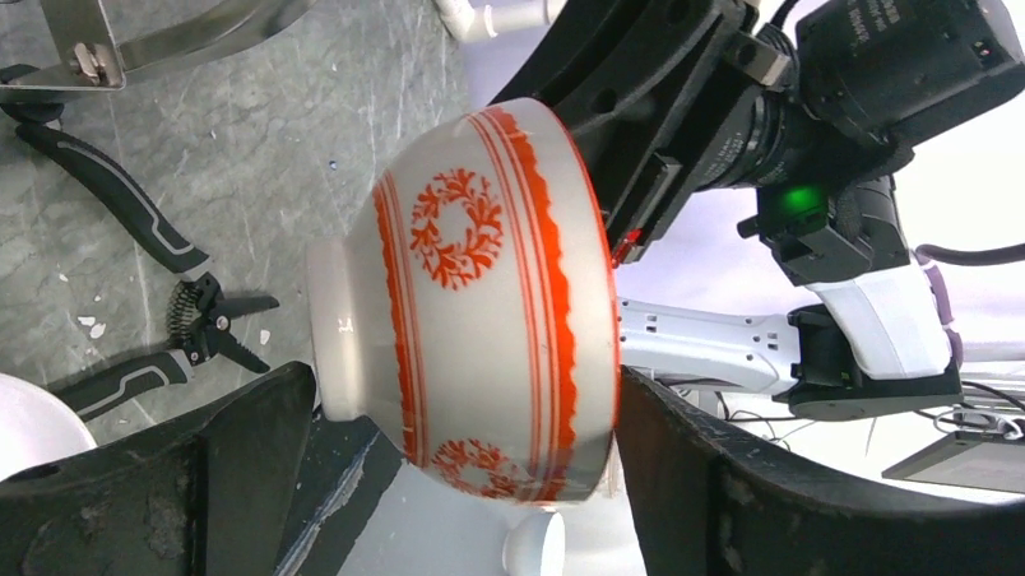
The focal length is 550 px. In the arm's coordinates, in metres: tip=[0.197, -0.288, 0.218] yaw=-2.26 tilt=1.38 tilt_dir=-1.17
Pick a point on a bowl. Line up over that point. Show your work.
Bowl: at (463, 292)
Going straight down, the gripper lands at: (11, 378)
Offset right in the image ≈ -0.036 m (measured in the arm's xy plane; from this camera angle, the point appears right of the landing spot)
Offset up in the image ≈ 0.015 m
Image right, in the arm's axes = (cos(yaw), sin(yaw)) = (cos(-2.26), sin(-2.26)) = (-0.636, -0.772)
Image up, in the arm's axes = (-sin(yaw), cos(yaw)) = (0.772, -0.636)
Move = offset right × image right + offset up × image up = -0.036 × (-0.636, -0.772) + 0.015 × (0.772, -0.636) = (0.034, 0.018) m
Goal = tip + move = (0.197, -0.288) + (0.034, 0.018) = (0.231, -0.270) m
Distance to move = √(0.034² + 0.018²) = 0.038 m
Lined up already (within 0.02 m)? 0.038 ≥ 0.02, so no
